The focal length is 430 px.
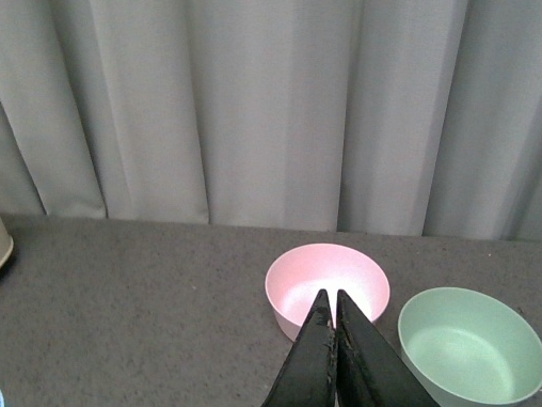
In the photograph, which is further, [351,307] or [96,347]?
[96,347]

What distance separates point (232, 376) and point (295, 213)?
0.753ft

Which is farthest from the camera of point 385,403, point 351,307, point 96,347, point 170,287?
point 170,287

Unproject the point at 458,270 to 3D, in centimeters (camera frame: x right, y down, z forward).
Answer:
(22.2, 8.0, 49.3)

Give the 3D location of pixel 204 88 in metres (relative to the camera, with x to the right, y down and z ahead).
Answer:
(-0.075, -0.130, 0.482)

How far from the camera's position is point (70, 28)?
46.3 cm

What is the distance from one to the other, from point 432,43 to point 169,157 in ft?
1.04

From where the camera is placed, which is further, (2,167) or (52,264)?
(2,167)

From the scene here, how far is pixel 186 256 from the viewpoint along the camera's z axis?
0.52 metres

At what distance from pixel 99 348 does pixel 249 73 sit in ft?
1.03

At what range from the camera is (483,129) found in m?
0.49

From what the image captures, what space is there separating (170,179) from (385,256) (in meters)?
0.28

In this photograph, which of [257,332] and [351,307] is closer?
[351,307]

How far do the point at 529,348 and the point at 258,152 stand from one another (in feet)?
1.10

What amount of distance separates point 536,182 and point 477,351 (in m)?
0.28

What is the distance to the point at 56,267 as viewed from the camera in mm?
507

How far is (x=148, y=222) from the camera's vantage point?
1.909 feet

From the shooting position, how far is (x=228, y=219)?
1.892 ft

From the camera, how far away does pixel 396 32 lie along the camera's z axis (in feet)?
1.41

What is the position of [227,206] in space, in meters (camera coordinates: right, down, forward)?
(-0.057, 0.004, 0.564)

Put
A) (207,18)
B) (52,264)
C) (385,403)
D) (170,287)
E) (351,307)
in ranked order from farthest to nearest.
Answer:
(52,264) → (170,287) → (207,18) → (351,307) → (385,403)

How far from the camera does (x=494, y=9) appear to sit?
42.7 centimetres

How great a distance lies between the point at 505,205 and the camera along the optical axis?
51.9 centimetres
